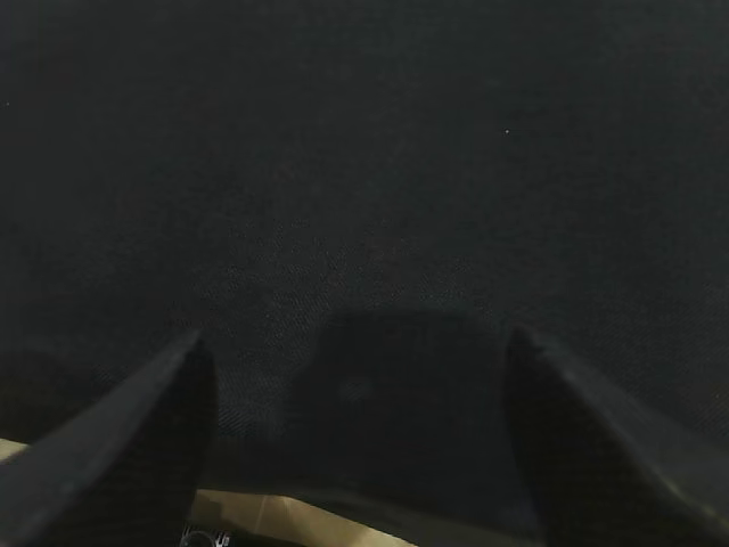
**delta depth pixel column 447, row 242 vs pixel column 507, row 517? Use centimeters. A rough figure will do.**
5 centimetres

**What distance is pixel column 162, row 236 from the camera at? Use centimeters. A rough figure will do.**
27 centimetres

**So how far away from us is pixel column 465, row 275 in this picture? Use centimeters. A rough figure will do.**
25 centimetres

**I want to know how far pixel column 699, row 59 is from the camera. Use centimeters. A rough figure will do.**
29 centimetres

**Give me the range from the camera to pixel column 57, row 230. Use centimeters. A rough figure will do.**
27 centimetres

